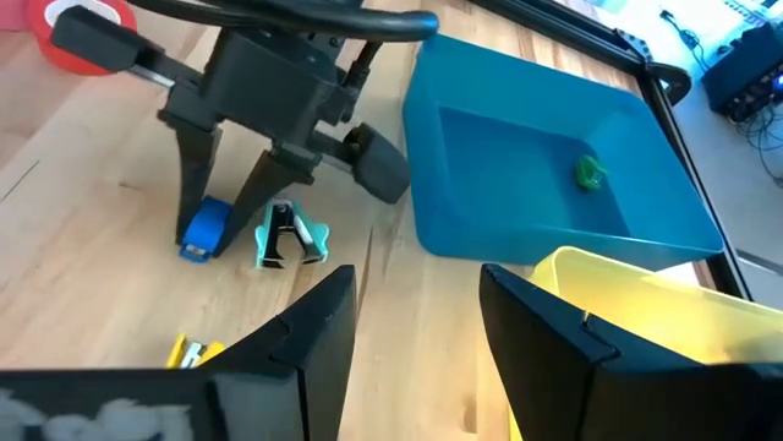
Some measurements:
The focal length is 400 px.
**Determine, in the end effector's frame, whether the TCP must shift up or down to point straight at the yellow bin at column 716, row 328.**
Move the gripper down.

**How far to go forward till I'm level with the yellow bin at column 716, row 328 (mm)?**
186 millimeters in the pointing direction.

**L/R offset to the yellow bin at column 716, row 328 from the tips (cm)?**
Just about 27 centimeters right.

